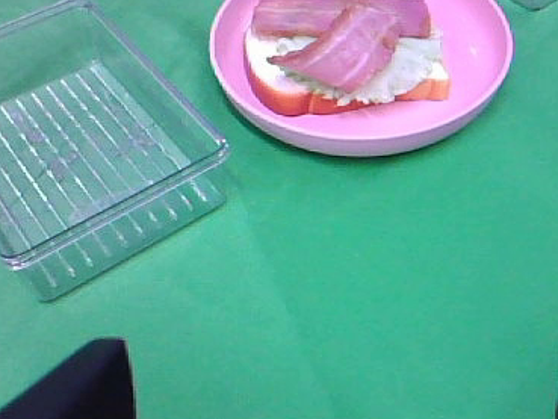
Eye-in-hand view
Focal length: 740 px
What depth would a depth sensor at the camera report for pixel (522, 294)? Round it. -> 41 centimetres
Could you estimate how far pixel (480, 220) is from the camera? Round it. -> 45 centimetres
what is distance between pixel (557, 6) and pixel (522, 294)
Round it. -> 28 centimetres
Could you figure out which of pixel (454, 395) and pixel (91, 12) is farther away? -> pixel (91, 12)
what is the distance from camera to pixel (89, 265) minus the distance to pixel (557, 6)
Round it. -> -14 centimetres
